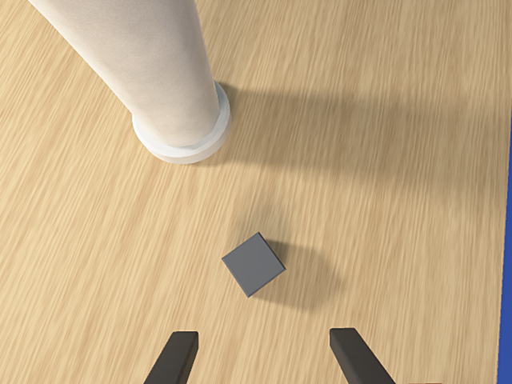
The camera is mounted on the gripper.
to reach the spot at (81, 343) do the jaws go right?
No.
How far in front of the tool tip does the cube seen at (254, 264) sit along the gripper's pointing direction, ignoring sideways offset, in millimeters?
It's 84 mm.
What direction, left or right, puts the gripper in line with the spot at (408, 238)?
The spot at (408, 238)? right.
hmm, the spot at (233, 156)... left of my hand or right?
Left, no doubt.
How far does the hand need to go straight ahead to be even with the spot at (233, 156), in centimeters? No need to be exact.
15 cm in the pointing direction.
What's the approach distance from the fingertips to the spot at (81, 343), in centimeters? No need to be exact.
About 10 cm along the axis.
